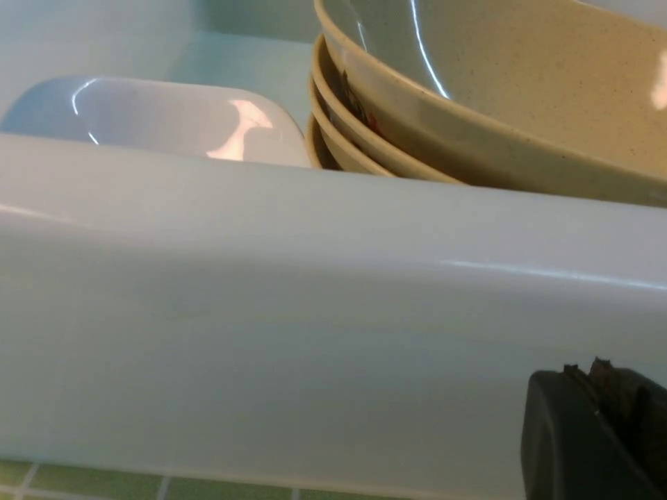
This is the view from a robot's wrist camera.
### How far does the spot at column 588, row 406 lie from the point of view of this shot? Report lengths in millimetres. Just the number.
98

### Given the spot at column 149, row 123 and the spot at column 194, row 45, return the one closer to the camera.
spot at column 149, row 123

### Could you estimate how far the spot at column 255, row 66 is from the camera? Report lengths in millimetres. Just the number.
556

### Give me the depth of the spot at column 605, row 426. Report lengths in millimetres. Just the number.
93

### Pick the farther one: the spot at column 255, row 21 or the spot at column 440, row 71.
spot at column 255, row 21

### How far off is the spot at column 588, row 406 from the spot at column 440, row 71? Report lengths in millimetres. Just the number.
279

